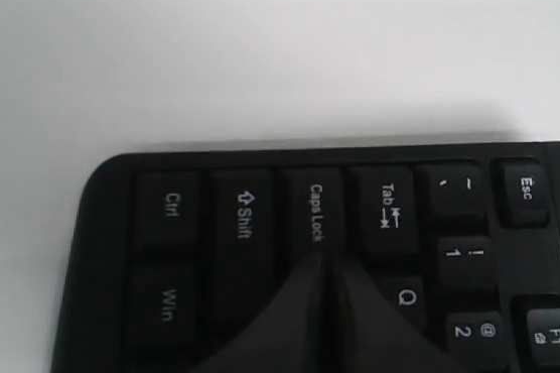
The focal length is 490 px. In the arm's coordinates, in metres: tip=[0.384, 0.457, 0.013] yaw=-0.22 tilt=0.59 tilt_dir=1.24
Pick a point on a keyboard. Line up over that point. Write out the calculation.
Keyboard: pixel (470, 235)
Spot straight below the gripper: (319, 311)
Error right in the picture ≈ 0.037 m
Error up in the picture ≈ 0.021 m
Picture right, in the arm's axes = (cos(yaw), sin(yaw)) = (cos(-0.22), sin(-0.22)) = (0.976, -0.218)
Picture up, in the arm's axes = (-sin(yaw), cos(yaw)) = (0.218, 0.976)
Move = error right * picture right + error up * picture up = 0.037 * (0.976, -0.218) + 0.021 * (0.218, 0.976) = (0.041, 0.012) m
New position = tip + move = (0.384, 0.457) + (0.041, 0.012) = (0.425, 0.469) m
Distance to move = sqrt(0.041^2 + 0.012^2) = 0.043 m
Lined up before moving (within 0.02 m)? 0.043 >= 0.02, so no
